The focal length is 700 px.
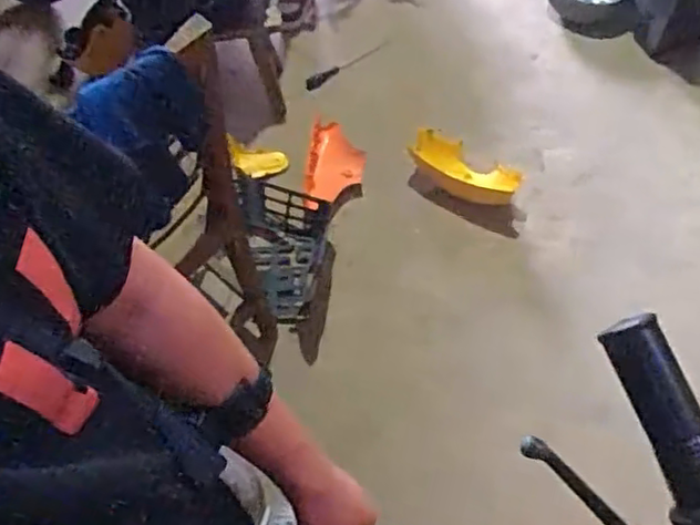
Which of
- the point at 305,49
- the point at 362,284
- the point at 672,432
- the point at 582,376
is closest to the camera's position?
the point at 672,432

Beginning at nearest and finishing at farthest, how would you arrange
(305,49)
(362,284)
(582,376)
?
(582,376), (362,284), (305,49)

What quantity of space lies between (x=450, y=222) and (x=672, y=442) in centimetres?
142.3

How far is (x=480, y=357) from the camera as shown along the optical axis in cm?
157.7

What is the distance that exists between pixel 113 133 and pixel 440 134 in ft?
3.74

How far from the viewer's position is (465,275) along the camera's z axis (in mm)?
1740

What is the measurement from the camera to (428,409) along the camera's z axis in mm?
1548

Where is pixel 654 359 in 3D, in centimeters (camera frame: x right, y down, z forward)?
(18.3, 5.8, 42.4)

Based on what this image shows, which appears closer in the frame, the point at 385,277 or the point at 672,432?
the point at 672,432

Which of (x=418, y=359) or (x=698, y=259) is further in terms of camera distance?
(x=698, y=259)

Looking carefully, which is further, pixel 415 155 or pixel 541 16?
pixel 541 16

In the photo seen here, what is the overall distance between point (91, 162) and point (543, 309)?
107.8cm

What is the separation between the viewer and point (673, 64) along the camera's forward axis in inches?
81.34

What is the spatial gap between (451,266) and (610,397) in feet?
1.63

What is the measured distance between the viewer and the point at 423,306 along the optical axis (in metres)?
1.67

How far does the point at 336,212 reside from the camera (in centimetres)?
183.3

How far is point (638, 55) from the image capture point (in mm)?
2067

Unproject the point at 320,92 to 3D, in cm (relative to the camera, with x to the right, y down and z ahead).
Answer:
(-8.6, -49.9, 206.4)

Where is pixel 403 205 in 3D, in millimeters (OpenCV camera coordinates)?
(142, -151, 1862)

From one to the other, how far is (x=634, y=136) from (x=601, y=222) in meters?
0.24

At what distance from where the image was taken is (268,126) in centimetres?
195.5

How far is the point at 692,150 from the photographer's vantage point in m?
1.85

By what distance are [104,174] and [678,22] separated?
68.44 inches
